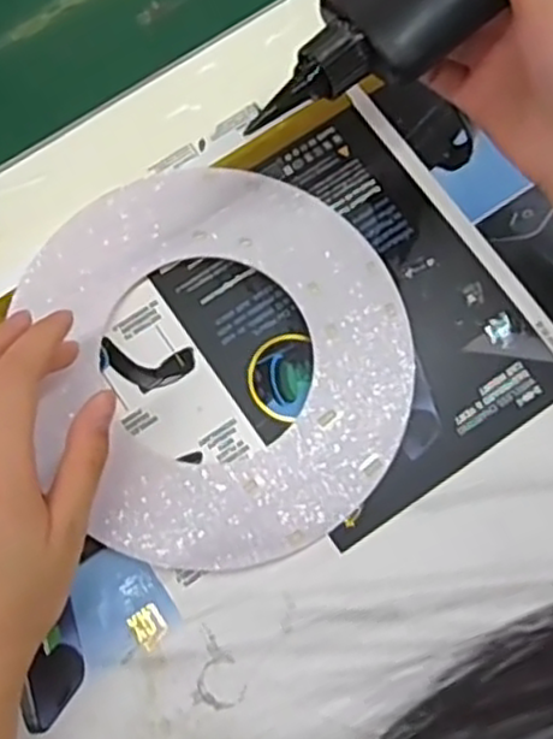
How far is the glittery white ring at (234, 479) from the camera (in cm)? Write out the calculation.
Endpoints: (11, 311), (408, 314)
Physical size ≈ 19.3 cm
Size in the image = sqrt((408 - 11)^2 + (314 - 311)^2) = 397 px
Focal length ≈ 830 px
Depth = focal length * physical size / size in the image = 830 * 19.3 / 397 = 40.4 cm
